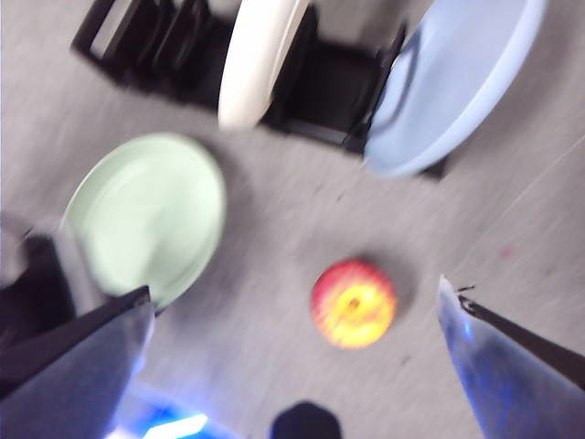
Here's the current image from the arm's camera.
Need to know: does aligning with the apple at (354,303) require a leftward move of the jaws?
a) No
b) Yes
a
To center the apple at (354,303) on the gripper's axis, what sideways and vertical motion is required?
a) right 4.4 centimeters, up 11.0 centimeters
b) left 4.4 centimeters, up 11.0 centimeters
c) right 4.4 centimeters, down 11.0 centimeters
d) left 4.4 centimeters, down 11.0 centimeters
c
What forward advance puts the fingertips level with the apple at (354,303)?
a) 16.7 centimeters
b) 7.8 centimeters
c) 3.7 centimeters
a
